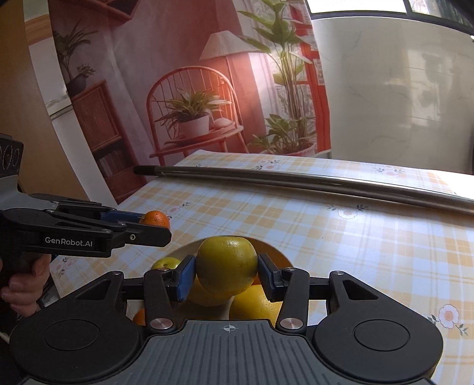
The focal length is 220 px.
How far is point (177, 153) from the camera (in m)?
1.024
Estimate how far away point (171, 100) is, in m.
0.884
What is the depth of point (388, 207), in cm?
28.1
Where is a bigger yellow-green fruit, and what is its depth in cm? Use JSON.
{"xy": [226, 261], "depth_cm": 12.6}
